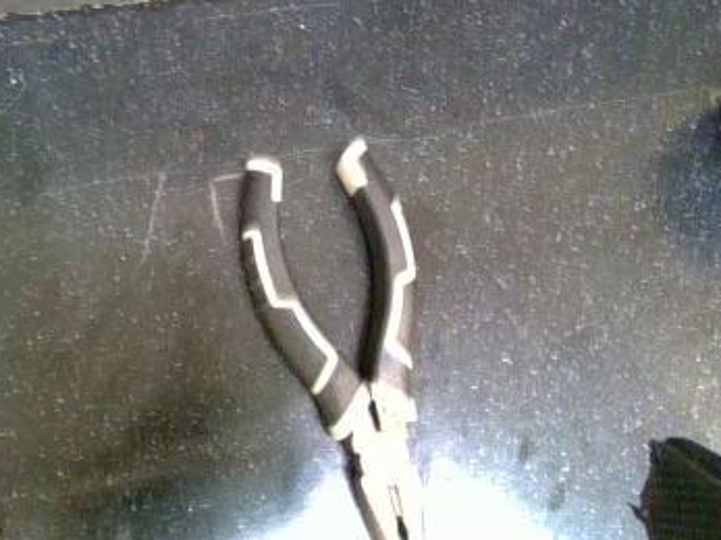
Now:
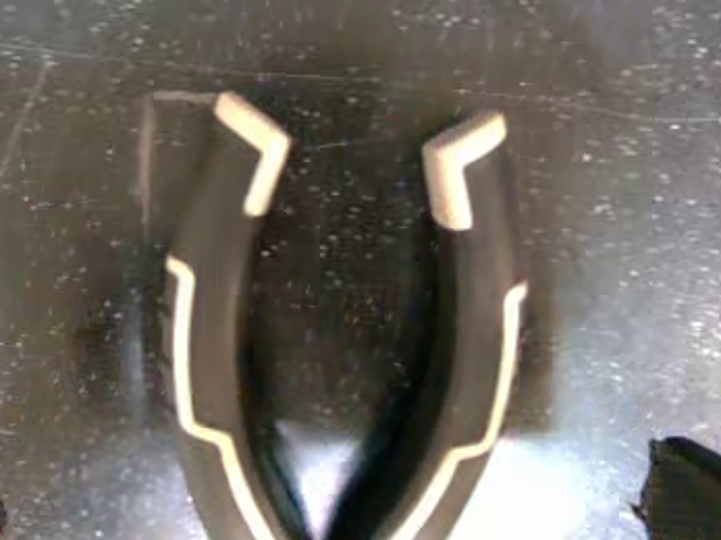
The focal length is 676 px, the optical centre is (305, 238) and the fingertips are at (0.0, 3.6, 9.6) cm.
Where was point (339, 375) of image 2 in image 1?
[334, 285]
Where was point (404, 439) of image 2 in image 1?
[376, 299]
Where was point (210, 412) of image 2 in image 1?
[284, 292]
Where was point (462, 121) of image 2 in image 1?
[347, 144]
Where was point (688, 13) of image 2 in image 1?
[421, 96]
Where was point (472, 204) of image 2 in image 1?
[364, 173]
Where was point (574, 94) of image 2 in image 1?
[390, 136]
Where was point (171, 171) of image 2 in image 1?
[228, 209]
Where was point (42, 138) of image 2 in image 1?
[166, 211]
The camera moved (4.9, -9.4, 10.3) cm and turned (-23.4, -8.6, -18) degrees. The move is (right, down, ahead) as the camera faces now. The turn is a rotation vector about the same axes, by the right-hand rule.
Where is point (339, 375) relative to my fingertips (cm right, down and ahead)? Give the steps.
In image 1: (334, 285)
Lens distortion: small
With the camera's turn undone = (334, 285) rotated by (23.4, 8.6, 18) degrees = (470, 27)
Shift in y = 27 - 375 = -348 px
Pixels from centre = 27 - 238 = -211 px
Depth = (focal length · move down - pixels from centre · move ahead) / shift = (676 · (-9.4) - (-211) · 10.3) / (-348) = (-6354.4 - (-2173.3)) / (-348) = -4181.1 / (-348) = 12.0 cm
Right of the camera = (x - centre x) · depth / focal length = (339 - 305) · 12.0 / 676 = 0.6 cm
Down from the camera = (y - centre y) · depth / focal length = (375 - 238) · 12.0 / 676 = 2.4 cm
Offset = (right, down, depth) - fingertips = (0.6, 2.4, 12.0) - (0.0, 3.6, 9.6) = (0.6, -1.2, 2.4) cm
Is that point where the fingertips would close? no
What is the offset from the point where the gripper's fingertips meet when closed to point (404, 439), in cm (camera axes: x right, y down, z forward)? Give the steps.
In image 1: (376, 299)
Lens distortion: small
With the camera's turn undone = (376, 299) rotated by (23.4, 8.6, 18) degrees = (507, 55)
Shift in y = 55 - 439 = -384 px
Pixels from centre = 55 - 238 = -183 px
Depth = (focal length · move down - pixels from centre · move ahead) / shift = (676 · (-9.4) - (-183) · 10.3) / (-384) = (-6354.4 - (-1884.9)) / (-384) = -4469.5 / (-384) = 11.6 cm
Right of the camera = (x - centre x) · depth / focal length = (404 - 305) · 11.6 / 676 = 1.7 cm
Down from the camera = (y - centre y) · depth / focal length = (439 - 238) · 11.6 / 676 = 3.4 cm
Offset = (right, down, depth) - fingertips = (1.7, 3.4, 11.6) - (0.0, 3.6, 9.6) = (1.7, -0.2, 2.0) cm
Is that point where the fingertips would close? no
